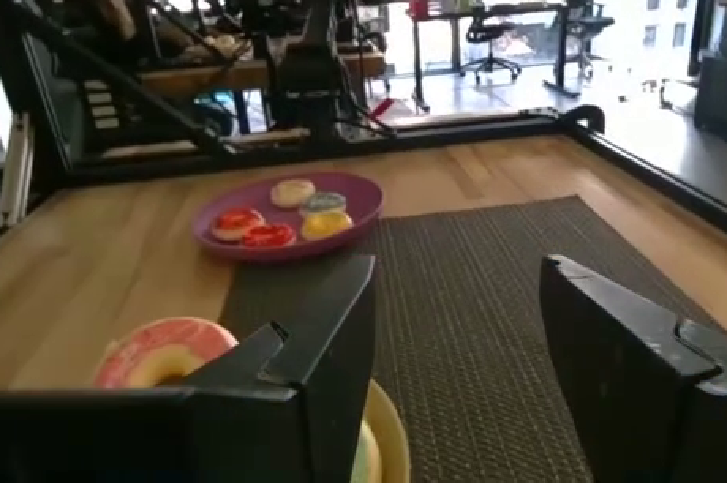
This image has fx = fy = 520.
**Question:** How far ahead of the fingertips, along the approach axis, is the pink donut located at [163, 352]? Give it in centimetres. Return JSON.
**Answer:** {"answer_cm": 14.2}

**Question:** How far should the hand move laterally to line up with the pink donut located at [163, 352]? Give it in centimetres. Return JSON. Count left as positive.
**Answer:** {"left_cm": 15.5}

